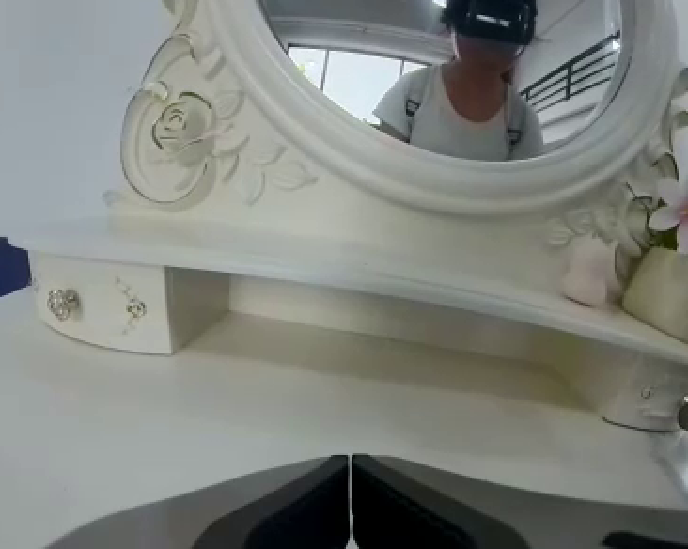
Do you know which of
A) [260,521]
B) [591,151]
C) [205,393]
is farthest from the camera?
[591,151]

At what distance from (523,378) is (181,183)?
0.400 meters

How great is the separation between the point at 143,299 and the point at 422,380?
0.227m

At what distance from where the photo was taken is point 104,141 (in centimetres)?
26.3

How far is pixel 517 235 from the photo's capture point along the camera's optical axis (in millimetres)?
261

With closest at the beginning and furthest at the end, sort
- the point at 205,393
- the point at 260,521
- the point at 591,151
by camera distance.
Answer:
the point at 260,521, the point at 205,393, the point at 591,151

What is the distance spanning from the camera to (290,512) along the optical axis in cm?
5.9

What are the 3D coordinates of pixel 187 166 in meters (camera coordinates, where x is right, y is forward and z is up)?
(-0.157, 0.265, 0.113)

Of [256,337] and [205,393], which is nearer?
[205,393]

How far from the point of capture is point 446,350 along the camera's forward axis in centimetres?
28.1

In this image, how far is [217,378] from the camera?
186mm

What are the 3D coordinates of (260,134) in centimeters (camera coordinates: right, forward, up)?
(-7.9, 26.1, 13.6)

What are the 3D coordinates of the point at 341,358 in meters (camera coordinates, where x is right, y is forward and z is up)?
(-0.003, 0.239, -0.072)

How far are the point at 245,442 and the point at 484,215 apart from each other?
0.870ft

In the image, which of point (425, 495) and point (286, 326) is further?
point (286, 326)

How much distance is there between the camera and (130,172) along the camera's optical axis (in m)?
0.268

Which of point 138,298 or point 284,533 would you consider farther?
point 138,298

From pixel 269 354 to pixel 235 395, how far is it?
0.191ft

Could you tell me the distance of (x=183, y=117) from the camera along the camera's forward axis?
250mm

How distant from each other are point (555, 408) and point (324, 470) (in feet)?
0.769

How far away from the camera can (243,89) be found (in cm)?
24.7

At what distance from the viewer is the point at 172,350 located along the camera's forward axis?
0.199 m

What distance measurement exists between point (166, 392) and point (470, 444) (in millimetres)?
207
